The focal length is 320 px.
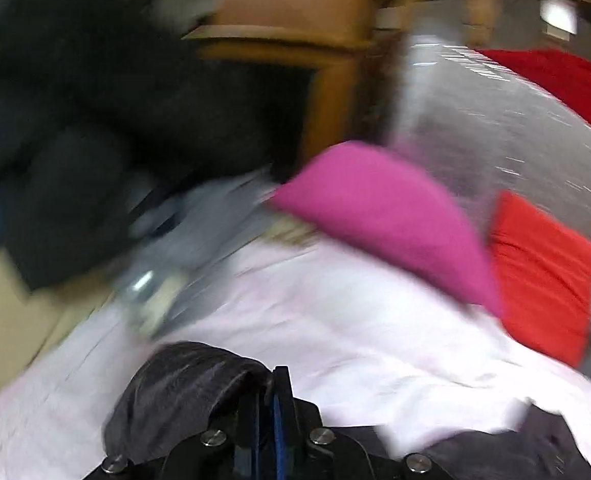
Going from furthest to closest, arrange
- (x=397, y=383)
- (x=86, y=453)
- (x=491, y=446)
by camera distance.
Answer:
(x=397, y=383), (x=491, y=446), (x=86, y=453)

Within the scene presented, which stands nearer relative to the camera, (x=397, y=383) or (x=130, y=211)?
(x=130, y=211)

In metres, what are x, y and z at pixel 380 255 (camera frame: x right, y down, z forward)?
(0.137, 0.022, 0.489)

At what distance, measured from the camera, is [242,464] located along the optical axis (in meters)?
0.059

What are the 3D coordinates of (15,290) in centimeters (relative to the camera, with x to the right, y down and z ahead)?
(-31.9, 4.2, 25.0)

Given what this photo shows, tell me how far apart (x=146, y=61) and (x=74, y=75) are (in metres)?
0.110

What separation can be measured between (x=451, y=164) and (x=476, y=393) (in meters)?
0.622

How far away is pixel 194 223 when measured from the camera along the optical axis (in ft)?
1.313

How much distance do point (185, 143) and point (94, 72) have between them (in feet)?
0.523

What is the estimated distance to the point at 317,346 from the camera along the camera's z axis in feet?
1.384

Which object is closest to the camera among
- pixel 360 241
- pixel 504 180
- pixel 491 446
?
pixel 491 446

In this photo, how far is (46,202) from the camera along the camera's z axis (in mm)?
226

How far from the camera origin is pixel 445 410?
1.160ft

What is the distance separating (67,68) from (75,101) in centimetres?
3.7

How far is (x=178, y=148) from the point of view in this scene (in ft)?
1.230

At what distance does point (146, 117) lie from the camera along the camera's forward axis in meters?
0.308

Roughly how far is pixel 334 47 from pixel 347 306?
0.550m

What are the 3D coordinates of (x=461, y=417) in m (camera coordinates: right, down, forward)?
(0.244, 0.233, 0.345)

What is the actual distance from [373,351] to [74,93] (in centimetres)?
50.1

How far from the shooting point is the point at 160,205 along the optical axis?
39.3cm

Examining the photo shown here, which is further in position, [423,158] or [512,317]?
[423,158]

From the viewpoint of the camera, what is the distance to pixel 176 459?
5.5cm

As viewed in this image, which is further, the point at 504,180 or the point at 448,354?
the point at 504,180
